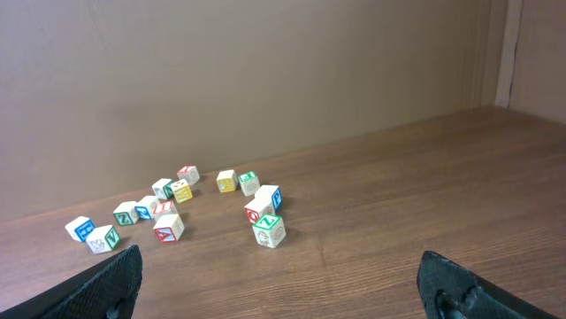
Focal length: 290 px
Is the spot at [440, 113] set back farther from the camera than the spot at [246, 211]?
1: Yes
2: No

1

Compute the depth of the spot at [211, 25] in camera coordinates.
1: 52.5 centimetres
2: 104.1 centimetres

1

i need the depth for the spot at [453, 35]
1: 27.1 centimetres
2: 123.2 centimetres
3: 57.8 centimetres
4: 262.5 centimetres

3

When you look at this picture and think about how far things are from the camera, which would you say is nearer, the spot at [289, 199] or the spot at [440, 236]?
1: the spot at [440, 236]
2: the spot at [289, 199]

1

Distance of the spot at [289, 199] relative to the spot at [453, 35]?
1: 77.7 centimetres
2: 47.4 centimetres
3: 28.8 centimetres

2

Camera-to-spot at [290, 182] range?
1: 82.1 centimetres
2: 52.5 centimetres

2

Next, the distance between the spot at [246, 211] and the spot at [211, 25].
1: 14.6 centimetres
2: 53.1 centimetres
3: 22.5 centimetres
4: 34.5 centimetres

4

